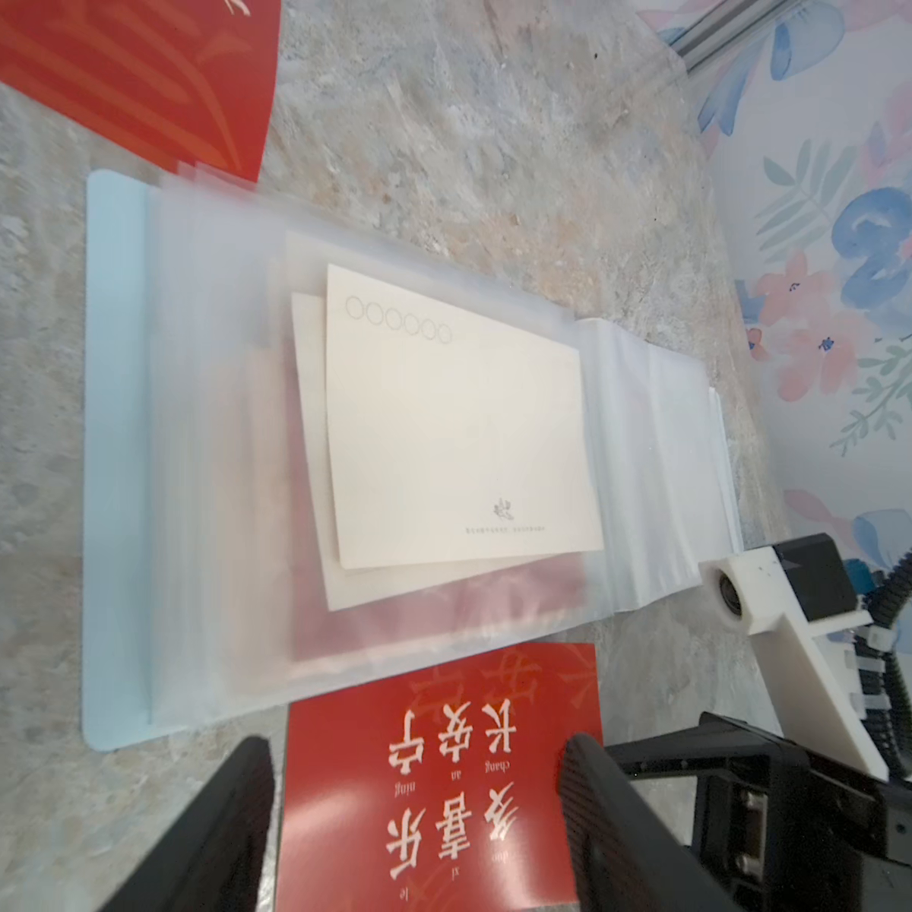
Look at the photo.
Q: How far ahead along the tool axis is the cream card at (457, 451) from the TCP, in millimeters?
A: about 109 mm
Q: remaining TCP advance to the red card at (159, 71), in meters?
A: about 0.127 m
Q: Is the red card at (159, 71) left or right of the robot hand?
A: left
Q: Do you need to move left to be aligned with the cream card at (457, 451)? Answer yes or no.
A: no
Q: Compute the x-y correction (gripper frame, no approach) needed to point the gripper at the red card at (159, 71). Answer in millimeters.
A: left: 79 mm, then up: 118 mm
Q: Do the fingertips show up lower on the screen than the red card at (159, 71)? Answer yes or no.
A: yes
